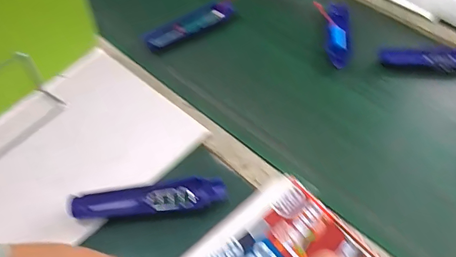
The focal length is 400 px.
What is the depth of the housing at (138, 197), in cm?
47.8
